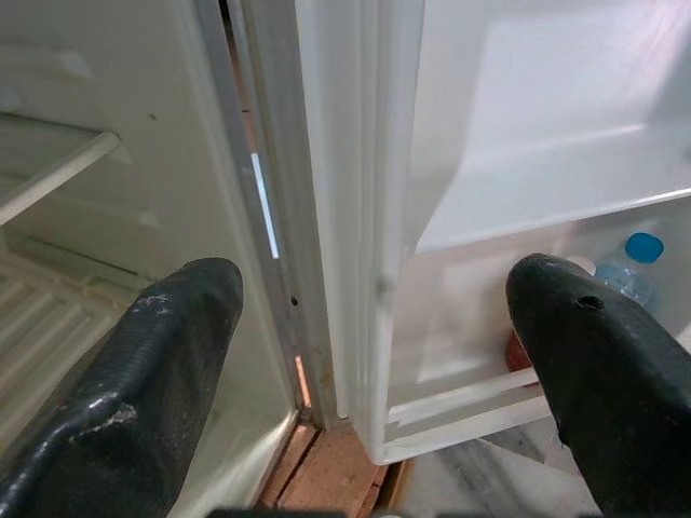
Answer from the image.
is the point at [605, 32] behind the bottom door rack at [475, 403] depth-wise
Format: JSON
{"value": false}
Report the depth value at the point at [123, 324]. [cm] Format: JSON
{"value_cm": 6.5}
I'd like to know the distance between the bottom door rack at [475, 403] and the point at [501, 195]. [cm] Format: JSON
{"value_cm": 25.2}
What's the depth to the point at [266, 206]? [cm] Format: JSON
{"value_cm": 31.8}
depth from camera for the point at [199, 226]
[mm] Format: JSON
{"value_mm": 356}
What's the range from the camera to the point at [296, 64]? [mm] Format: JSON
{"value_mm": 228}
